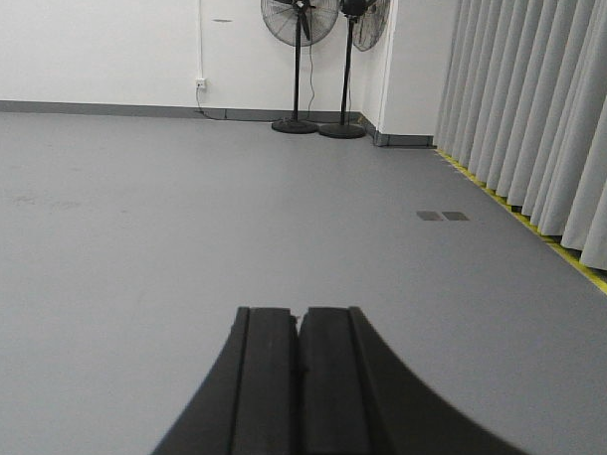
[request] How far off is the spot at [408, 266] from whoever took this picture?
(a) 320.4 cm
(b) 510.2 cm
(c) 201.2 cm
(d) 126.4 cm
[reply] c
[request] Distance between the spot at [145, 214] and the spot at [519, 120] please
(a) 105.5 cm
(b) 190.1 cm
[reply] b
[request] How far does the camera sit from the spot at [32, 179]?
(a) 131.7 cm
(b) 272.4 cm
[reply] b
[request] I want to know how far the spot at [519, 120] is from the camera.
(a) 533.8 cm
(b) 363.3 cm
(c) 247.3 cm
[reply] c
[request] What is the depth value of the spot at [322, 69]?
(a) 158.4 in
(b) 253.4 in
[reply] a
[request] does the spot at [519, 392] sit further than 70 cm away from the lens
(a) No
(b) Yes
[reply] b
